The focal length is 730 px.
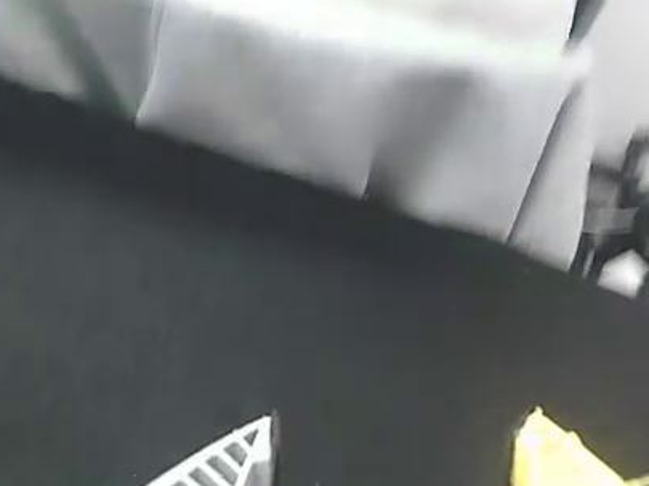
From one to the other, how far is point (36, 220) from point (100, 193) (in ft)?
0.122

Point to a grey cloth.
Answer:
[310,77]

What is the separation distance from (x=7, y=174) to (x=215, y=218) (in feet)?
0.371

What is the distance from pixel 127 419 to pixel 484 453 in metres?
0.176

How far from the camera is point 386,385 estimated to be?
0.382 metres

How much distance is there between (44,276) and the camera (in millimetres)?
365

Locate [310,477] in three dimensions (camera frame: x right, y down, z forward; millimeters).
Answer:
(-7, 109, 345)

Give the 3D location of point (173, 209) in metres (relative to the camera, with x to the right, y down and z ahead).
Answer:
(-0.085, -0.019, 0.410)

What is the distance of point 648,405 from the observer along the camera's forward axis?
419 millimetres

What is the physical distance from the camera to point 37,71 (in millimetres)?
437

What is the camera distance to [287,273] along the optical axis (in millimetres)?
407

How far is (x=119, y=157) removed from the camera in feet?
1.376

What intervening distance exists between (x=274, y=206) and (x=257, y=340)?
0.090m

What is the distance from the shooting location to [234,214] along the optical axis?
420 millimetres

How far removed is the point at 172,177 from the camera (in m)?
0.423
